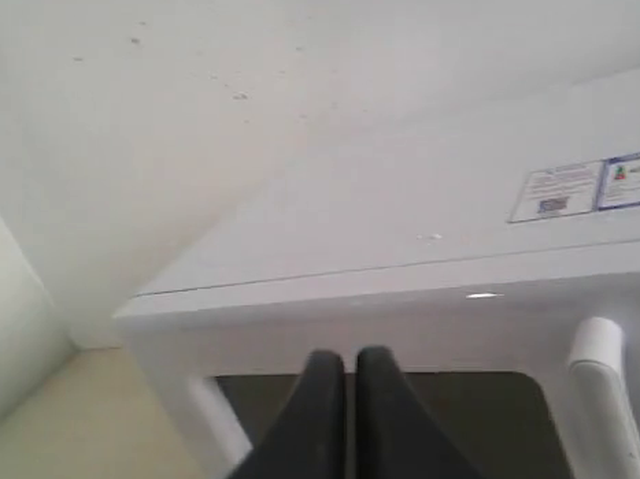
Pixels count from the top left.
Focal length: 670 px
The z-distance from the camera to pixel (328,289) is 39 cm.
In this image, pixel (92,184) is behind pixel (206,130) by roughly 15 cm.
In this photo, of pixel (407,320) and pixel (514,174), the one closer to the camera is pixel (407,320).
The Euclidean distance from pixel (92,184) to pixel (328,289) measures 64 cm.
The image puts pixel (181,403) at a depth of 50 cm.
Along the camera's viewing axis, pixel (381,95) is 66 cm out.
